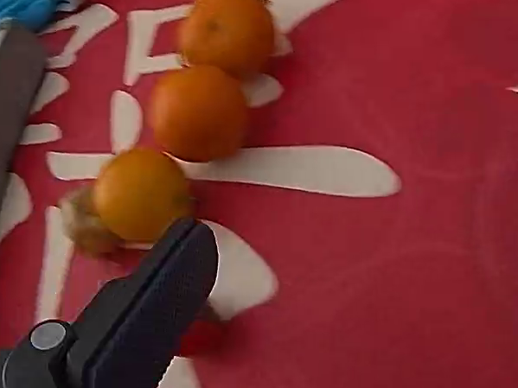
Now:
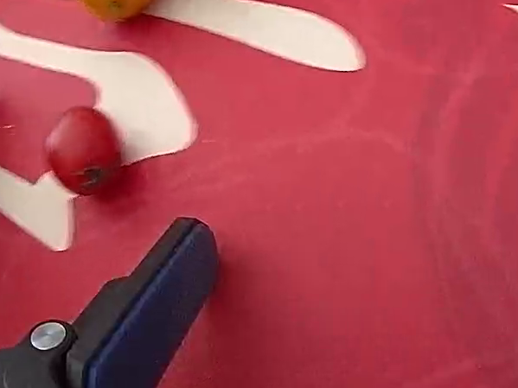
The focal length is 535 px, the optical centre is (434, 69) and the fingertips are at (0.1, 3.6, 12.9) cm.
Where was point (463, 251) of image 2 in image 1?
out of view
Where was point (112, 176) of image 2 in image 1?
[217, 334]
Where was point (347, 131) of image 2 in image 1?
[403, 248]
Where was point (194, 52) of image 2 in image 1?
[252, 208]
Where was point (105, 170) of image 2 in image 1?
[210, 331]
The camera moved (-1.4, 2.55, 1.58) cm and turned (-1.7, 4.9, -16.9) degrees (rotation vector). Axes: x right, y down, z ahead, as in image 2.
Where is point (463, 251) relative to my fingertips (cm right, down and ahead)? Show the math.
In image 1: out of view, so can't triangulate
Depth by eye ≈ 11.6 cm
Right of the camera ≈ 0.7 cm
Down from the camera ≈ 4.1 cm
From the fingertips = (right, down, depth) − fingertips = (0.7, 4.1, 11.6) − (0.1, 3.6, 12.9) = (0.6, 0.5, -1.3) cm
Would the fingertips close on that exact spot? yes
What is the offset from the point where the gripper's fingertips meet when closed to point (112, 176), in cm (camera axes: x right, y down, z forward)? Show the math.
In image 1: (217, 334)
Lens distortion: too large to triangulate
Depth by eye ≈ 12.6 cm
Right of the camera ≈ -8.8 cm
Down from the camera ≈ 2.9 cm
From the fingertips = (right, down, depth) − fingertips = (-8.8, 2.9, 12.6) − (0.1, 3.6, 12.9) = (-8.9, -0.7, -0.3) cm
Would the fingertips close on that exact spot? no
